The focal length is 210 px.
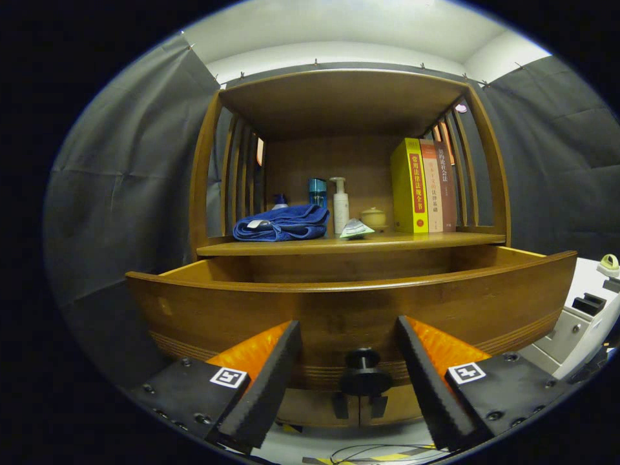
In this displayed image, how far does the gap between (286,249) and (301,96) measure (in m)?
0.41

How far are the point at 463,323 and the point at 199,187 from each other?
43.0 centimetres

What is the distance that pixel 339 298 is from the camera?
14.2 cm

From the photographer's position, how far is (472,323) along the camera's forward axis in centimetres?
12.5

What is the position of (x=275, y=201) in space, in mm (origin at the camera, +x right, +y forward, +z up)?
(-108, 639, 109)

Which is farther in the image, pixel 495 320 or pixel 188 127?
pixel 188 127

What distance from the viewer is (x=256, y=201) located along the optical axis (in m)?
0.63

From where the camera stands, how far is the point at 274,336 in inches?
4.86

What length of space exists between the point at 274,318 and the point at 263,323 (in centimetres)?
1.2

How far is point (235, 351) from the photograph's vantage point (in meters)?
0.10

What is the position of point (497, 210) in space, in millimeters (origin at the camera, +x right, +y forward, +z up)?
(333, 270, 51)

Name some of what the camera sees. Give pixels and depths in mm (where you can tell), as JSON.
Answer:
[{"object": "black round knob", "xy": [363, 375]}, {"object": "small lidded jar", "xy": [372, 217], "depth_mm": 555}, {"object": "wooden countertop", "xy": [446, 239], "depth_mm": 283}, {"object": "blue bottle", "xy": [316, 192], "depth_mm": 588}, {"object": "white pump bottle", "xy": [339, 205], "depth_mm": 599}, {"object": "folded blue towel", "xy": [283, 224], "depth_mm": 405}]

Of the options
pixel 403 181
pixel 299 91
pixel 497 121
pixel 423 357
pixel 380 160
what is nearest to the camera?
pixel 423 357

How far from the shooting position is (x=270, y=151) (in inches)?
26.80

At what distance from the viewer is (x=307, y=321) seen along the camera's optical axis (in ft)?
0.48

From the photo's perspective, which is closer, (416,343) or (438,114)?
(416,343)

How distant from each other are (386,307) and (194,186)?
35.6 centimetres

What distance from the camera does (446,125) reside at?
42.7 cm
